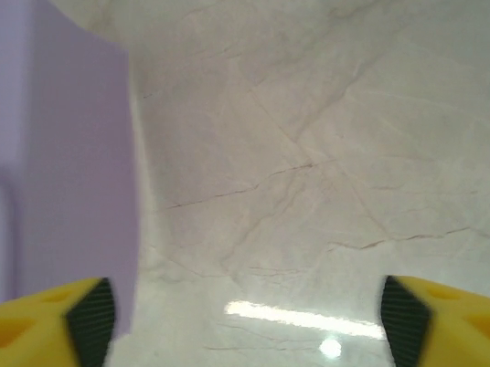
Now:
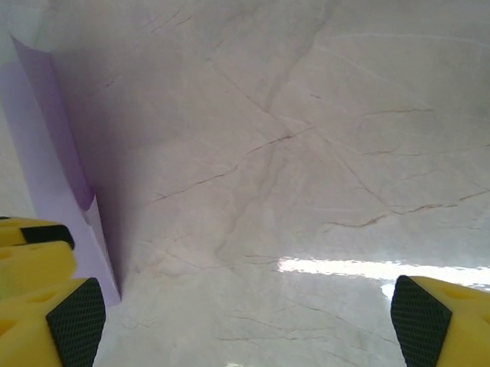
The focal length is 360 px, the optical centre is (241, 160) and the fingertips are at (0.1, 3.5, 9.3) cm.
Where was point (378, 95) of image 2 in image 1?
[392, 142]
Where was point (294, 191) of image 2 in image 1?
[307, 212]
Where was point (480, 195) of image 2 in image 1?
[462, 231]
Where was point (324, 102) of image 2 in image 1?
[346, 141]
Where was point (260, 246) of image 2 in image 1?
[267, 260]
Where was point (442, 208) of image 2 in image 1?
[431, 239]
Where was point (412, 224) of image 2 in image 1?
[406, 250]
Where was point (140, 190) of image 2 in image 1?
[155, 197]
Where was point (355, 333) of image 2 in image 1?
[342, 346]
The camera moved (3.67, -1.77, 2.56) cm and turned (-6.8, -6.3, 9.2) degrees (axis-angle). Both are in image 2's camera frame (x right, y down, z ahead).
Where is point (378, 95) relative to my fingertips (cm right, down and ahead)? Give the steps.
In image 1: (392, 142)
Lens distortion: small
With the camera's turn undone = (392, 142) rotated by (6.8, 6.3, -9.2) degrees = (435, 67)
Parallax in x = 435 - 378 = 57 px
Pixels from centre = 435 - 241 = 194 px
Depth = (focal length * move right - pixels from centre * move ahead) / parallax = (360 * 3.67 - 194 * 2.56) / 57 = (1321.2 - 496.64) / 57 = 824.56 / 57 = 14.5 cm
Right of the camera = (x - centre x) * depth / focal length = (378 - 241) * 14.5 / 360 = 5.5 cm
Down from the camera = (y - centre y) * depth / focal length = (95 - 160) * 14.5 / 360 = -2.6 cm
Offset = (right, down, depth) - fingertips = (5.5, -2.6, 14.5) - (0.1, 3.5, 9.3) = (5.4, -6.1, 5.2) cm
Is that point where the fingertips would close? no
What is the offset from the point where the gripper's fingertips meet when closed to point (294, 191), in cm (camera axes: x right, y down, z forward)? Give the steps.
In image 1: (307, 212)
Lens distortion: small
With the camera's turn undone = (307, 212) rotated by (6.8, 6.3, -9.2) degrees = (352, 155)
Parallax in x = 352 - 294 = 58 px
Pixels from centre = 352 - 241 = 111 px
Depth = (focal length * move right - pixels from centre * move ahead) / parallax = (360 * 3.67 - 111 * 2.56) / 58 = (1321.2 - 284.16) / 58 = 1037.04 / 58 = 17.9 cm
Right of the camera = (x - centre x) * depth / focal length = (294 - 241) * 17.9 / 360 = 2.6 cm
Down from the camera = (y - centre y) * depth / focal length = (191 - 160) * 17.9 / 360 = 1.5 cm
Offset = (right, down, depth) - fingertips = (2.6, 1.5, 17.9) - (0.1, 3.5, 9.3) = (2.5, -2.0, 8.6) cm
Is that point where the fingertips would close? no
